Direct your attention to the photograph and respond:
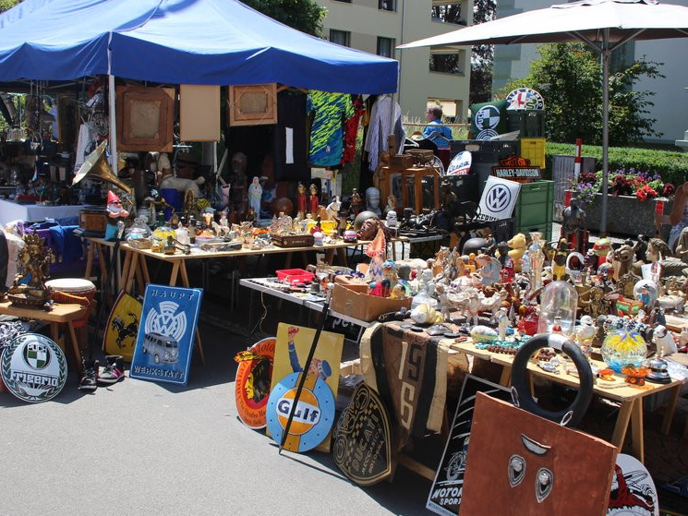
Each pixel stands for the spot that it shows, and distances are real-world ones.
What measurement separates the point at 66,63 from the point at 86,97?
2.73 metres

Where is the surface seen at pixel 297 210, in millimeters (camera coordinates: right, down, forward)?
(-515, -538, 8490)

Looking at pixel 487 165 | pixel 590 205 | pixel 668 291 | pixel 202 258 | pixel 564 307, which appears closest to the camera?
pixel 564 307

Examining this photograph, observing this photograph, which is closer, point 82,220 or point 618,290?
point 618,290

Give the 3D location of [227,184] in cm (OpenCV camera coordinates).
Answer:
(-129, -82, 846)

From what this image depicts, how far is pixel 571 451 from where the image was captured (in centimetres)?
290

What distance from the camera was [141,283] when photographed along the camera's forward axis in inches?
255

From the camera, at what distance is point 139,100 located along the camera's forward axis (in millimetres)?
7659

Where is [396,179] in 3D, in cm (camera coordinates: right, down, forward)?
(59, -88, 852)

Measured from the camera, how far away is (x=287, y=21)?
15.8 m

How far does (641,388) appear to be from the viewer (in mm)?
3236

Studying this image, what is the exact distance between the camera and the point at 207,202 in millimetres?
7710

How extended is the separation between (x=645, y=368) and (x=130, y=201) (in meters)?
4.85

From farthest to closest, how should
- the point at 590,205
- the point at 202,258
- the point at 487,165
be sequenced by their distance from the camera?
the point at 590,205 → the point at 487,165 → the point at 202,258

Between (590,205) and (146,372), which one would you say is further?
(590,205)

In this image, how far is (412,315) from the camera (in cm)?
412

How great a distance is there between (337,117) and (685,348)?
5868 millimetres

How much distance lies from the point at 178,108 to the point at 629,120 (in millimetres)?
9966

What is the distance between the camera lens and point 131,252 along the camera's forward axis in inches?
245

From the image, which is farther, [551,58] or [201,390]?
[551,58]

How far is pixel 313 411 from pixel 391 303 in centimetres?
76

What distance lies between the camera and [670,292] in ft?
15.3

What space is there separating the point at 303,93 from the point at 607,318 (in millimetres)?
5838
